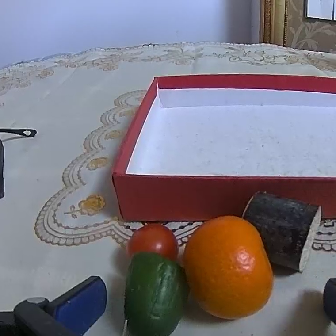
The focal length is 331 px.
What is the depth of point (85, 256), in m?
0.17
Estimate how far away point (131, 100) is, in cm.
36.5
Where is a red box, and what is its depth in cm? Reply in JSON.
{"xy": [313, 192], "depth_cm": 18.2}
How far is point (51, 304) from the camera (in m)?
0.10
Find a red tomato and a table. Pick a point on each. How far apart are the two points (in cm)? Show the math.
Red tomato: at (153, 241), depth ≈ 15.1 cm
Table: at (4, 258), depth ≈ 16.6 cm
Gap across the image ≈ 9.9 cm
Depth gap = 16.6 - 15.1 = 1.5 cm
Straight-line distance = √(gap across the image² + depth gap²) = √(9.9² + 1.5²) = 10.0 cm
